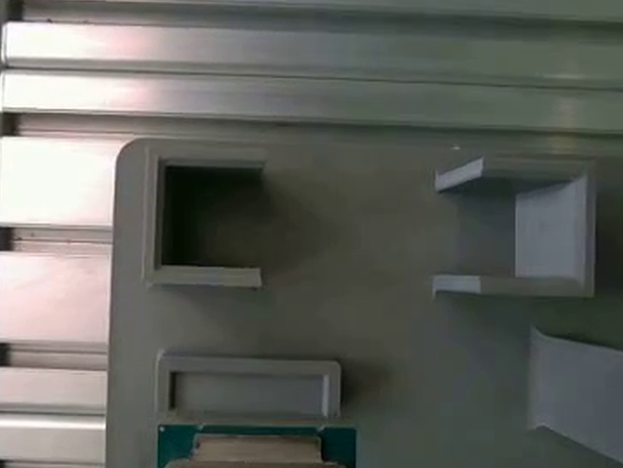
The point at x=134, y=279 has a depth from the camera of 8.8in.
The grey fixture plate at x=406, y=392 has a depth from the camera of 9.3in.
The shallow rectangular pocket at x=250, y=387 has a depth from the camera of 8.6in.
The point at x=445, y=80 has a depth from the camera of 9.8in.
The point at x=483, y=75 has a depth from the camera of 9.9in.
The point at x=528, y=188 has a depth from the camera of 8.9in.
